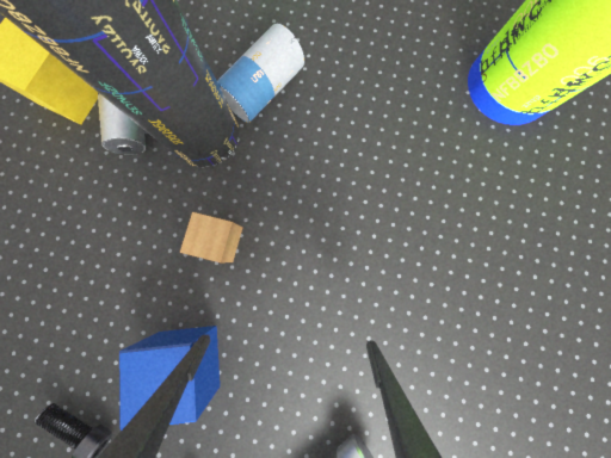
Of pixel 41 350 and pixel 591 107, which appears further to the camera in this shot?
pixel 591 107

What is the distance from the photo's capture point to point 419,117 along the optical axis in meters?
0.199

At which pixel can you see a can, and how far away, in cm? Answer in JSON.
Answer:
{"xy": [139, 67], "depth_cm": 9.7}

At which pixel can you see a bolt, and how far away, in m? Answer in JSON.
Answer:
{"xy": [74, 432], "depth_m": 0.159}

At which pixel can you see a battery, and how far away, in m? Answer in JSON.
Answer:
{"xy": [261, 72], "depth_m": 0.171}

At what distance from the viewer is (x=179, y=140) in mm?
148

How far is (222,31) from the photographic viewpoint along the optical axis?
0.686 feet

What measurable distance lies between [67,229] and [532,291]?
1.134 feet

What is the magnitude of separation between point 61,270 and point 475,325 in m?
0.303

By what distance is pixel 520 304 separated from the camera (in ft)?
0.593

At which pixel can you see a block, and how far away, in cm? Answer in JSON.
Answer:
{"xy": [211, 239], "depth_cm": 16.0}

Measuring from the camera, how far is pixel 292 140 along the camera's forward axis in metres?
0.197

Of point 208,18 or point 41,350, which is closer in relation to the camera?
point 41,350

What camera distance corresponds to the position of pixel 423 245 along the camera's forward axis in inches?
7.33

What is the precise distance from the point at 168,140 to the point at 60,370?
7.03 inches

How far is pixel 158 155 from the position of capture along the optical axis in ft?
0.641

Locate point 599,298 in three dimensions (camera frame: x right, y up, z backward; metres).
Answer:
(0.212, -0.050, -0.181)

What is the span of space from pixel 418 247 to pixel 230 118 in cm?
16.2

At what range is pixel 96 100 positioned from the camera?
0.660 feet

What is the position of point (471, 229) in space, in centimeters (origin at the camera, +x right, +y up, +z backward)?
(12.4, 0.0, -18.8)

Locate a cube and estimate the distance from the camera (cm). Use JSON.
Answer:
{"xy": [42, 75], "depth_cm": 16.4}
